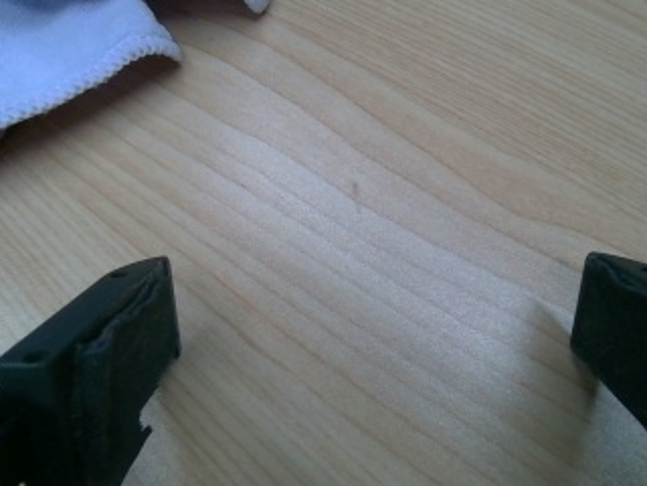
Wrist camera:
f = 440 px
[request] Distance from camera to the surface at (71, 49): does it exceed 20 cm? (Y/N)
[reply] N
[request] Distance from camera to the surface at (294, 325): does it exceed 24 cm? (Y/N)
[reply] N
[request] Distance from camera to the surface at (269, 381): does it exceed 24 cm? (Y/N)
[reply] N
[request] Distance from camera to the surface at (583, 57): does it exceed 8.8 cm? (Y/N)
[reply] Y
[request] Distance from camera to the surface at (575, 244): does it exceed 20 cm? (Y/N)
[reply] N
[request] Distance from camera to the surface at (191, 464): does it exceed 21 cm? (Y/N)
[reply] N
